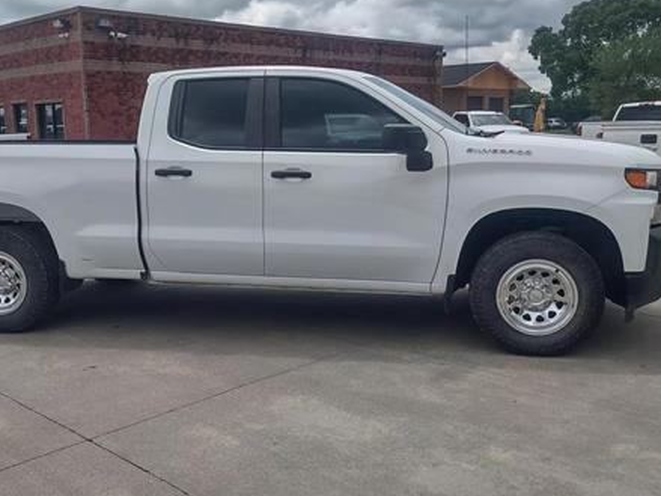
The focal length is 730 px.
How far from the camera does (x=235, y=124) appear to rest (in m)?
5.30

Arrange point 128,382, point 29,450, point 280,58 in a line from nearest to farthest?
1. point 29,450
2. point 128,382
3. point 280,58

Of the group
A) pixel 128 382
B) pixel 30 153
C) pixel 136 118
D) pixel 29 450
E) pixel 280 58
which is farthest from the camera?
pixel 280 58

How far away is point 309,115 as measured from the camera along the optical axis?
5.23 m

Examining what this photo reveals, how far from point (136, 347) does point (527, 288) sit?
2.82 m

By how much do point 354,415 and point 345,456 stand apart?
489 mm

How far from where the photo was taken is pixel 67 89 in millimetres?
22958

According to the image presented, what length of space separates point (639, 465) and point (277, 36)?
85.0ft

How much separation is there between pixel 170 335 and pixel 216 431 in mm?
1908

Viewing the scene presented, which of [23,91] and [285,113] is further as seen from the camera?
[23,91]

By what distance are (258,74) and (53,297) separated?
7.74 ft

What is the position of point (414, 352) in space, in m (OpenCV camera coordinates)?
(0.59, 0.73, 5.20)

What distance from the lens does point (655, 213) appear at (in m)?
5.07

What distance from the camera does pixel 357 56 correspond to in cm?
3125

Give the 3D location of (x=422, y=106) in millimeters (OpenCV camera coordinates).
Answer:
(668, -1036, 5385)

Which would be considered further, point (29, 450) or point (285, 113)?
point (285, 113)

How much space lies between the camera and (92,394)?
4413mm

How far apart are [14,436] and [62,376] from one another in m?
0.96

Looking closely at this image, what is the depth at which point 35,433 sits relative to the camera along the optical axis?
3843 mm

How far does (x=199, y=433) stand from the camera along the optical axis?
385cm

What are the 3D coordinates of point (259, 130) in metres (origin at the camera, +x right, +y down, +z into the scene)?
(-0.51, -0.85, 5.24)

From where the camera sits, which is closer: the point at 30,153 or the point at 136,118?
the point at 30,153

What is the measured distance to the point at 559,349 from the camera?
5034mm
